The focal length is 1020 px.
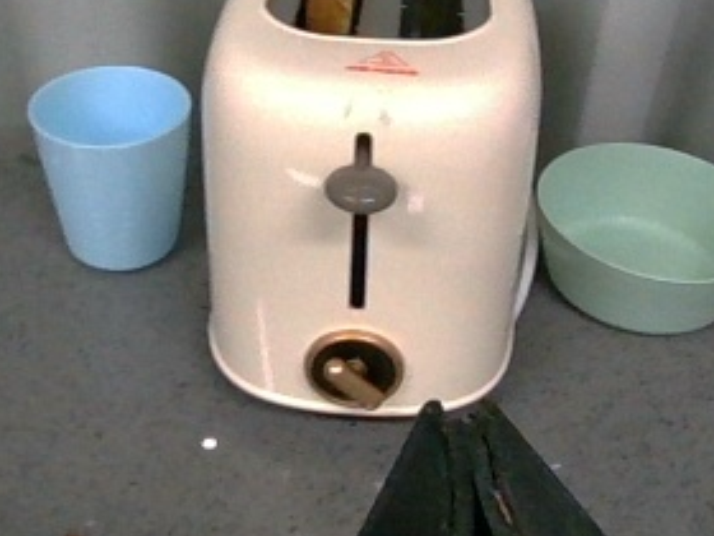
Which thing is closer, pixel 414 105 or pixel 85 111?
pixel 414 105

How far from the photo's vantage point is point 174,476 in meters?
0.422

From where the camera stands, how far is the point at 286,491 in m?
0.419

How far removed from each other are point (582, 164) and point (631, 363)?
0.130 metres

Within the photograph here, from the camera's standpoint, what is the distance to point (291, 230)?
0.377 m

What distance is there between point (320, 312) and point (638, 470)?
0.156 m

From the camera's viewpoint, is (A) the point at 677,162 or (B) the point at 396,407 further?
(A) the point at 677,162

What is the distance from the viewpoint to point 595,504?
1.378 ft

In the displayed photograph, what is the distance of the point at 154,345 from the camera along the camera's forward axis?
19.14 inches

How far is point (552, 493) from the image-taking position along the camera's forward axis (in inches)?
3.31

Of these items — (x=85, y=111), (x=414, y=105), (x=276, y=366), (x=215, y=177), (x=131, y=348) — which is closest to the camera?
(x=414, y=105)

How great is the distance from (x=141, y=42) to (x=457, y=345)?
0.936ft

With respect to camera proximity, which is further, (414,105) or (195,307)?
(195,307)

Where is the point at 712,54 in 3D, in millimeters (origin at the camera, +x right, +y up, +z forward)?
(207, 124, 587)

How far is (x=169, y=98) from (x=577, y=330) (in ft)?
0.805

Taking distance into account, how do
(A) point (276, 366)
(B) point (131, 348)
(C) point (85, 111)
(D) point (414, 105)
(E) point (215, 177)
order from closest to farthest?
(D) point (414, 105) < (E) point (215, 177) < (A) point (276, 366) < (B) point (131, 348) < (C) point (85, 111)

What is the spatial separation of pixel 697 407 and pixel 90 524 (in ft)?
0.889

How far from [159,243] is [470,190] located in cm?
21.6

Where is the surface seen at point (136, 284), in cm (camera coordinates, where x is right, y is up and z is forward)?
(-11.4, -0.8, 52.5)

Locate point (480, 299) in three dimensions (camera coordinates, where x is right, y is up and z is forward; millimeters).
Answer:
(49, -12, 404)

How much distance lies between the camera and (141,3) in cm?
56.8

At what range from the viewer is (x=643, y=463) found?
439 millimetres

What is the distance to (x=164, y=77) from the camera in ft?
1.791
